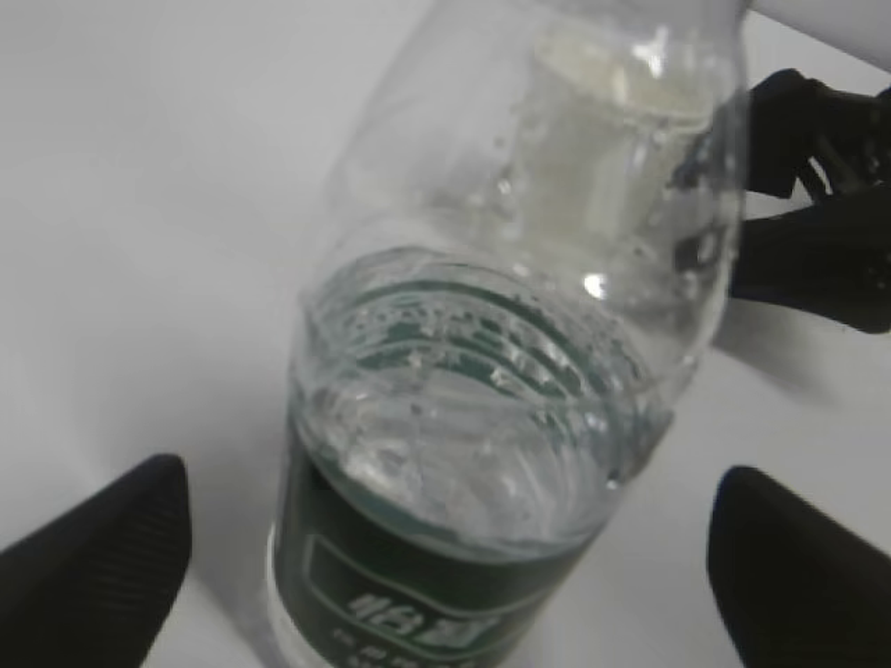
Q1. How long is a straight line from the fingertips to the bottle at (558, 277)?
Options: 11 cm | 5 cm | 7 cm | 16 cm
A1. 16 cm

